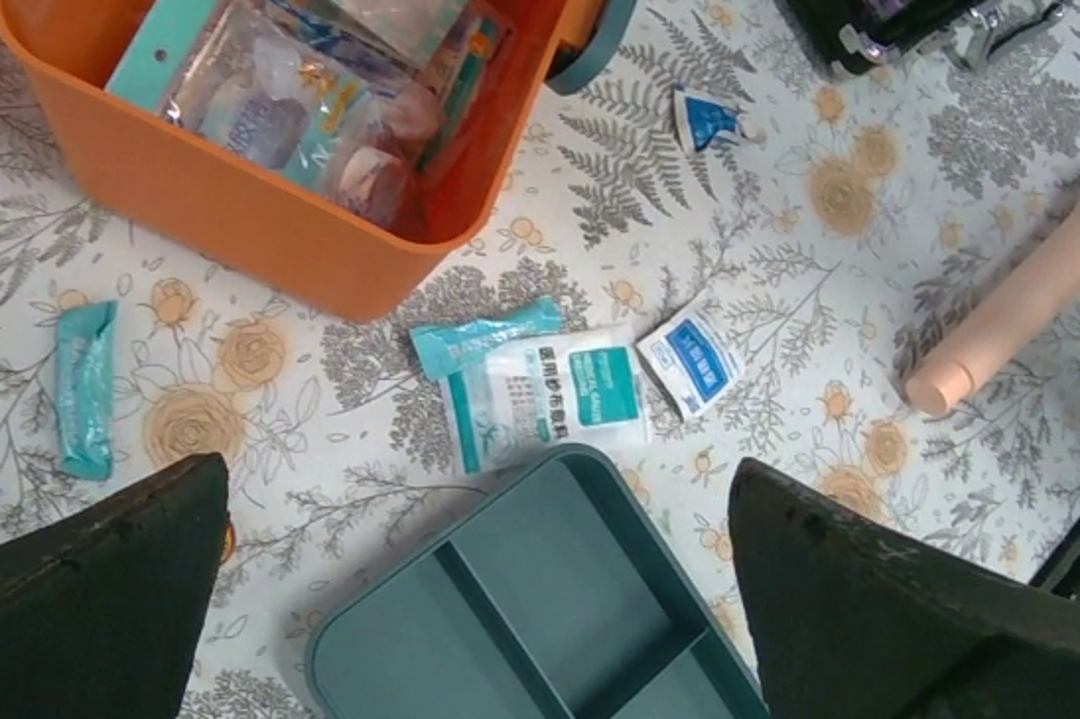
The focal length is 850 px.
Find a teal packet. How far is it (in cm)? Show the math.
Location: (87, 322)
Edges: (85, 306), (85, 479)
Size in pixels = 479 - 306 = 173 px
Physical size ≈ 6.9 cm
Distance from the camera = focal length * physical size / size in pixels = 850 * 6.9 / 173 = 33.9 cm
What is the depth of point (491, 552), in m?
0.379
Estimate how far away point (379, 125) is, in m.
0.341
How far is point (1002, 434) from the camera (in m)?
0.484
